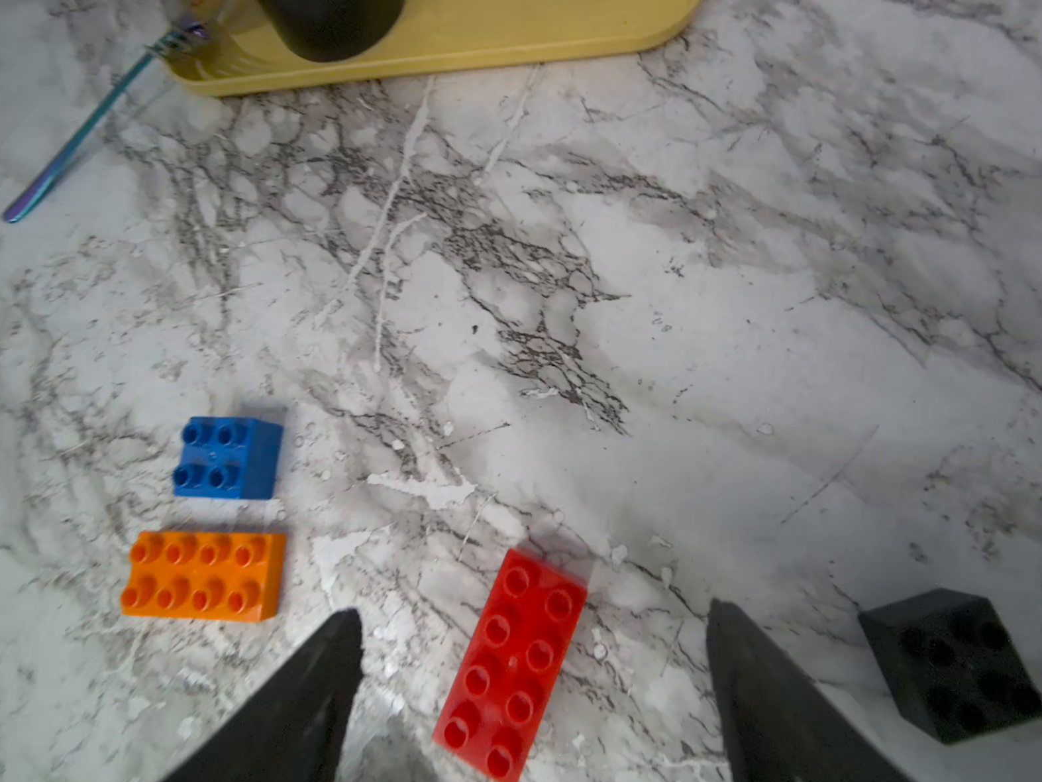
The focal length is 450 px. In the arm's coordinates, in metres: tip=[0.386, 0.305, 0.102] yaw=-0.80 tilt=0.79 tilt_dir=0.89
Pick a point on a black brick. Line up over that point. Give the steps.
Black brick: at (949, 664)
Going straight down, the gripper lands at: (555, 602)
Gap right in the image ≈ 0.122 m
Gap up in the image ≈ -0.014 m
Image right, in the arm's axes = (cos(yaw), sin(yaw)) = (cos(-0.80), sin(-0.80)) = (0.697, -0.717)
Image up, in the arm's axes = (-sin(yaw), cos(yaw)) = (0.717, 0.697)
Move = gap right × image right + gap up × image up = 0.122 × (0.697, -0.717) + (-0.014) × (0.717, 0.697) = (0.075, -0.097) m
Goal = tip + move = (0.386, 0.305) + (0.075, -0.097) = (0.461, 0.208) m
Distance to move = √(0.075² + (-0.097)²) = 0.123 m
Lined up before moving (within 0.02 m)? 0.123 ≥ 0.02, so no
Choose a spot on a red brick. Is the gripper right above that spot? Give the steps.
Red brick: at (509, 667)
Going straight down, the gripper lands at: (555, 602)
Gap right in the image ≈ -0.017 m
Gap up in the image ≈ -0.020 m
Image right, in the arm's axes = (cos(yaw), sin(yaw)) = (cos(-0.80), sin(-0.80)) = (0.697, -0.717)
Image up, in the arm's axes = (-sin(yaw), cos(yaw)) = (0.717, 0.697)
Move = gap right × image right + gap up × image up = -0.017 × (0.697, -0.717) + (-0.020) × (0.717, 0.697) = (-0.026, -0.002) m
Goal = tip + move = (0.386, 0.305) + (-0.026, -0.002) = (0.360, 0.303) m
Distance to move = √((-0.026)² + (-0.002)²) = 0.026 m
Lined up (within 0.02 m)? 0.026 ≥ 0.02, so no
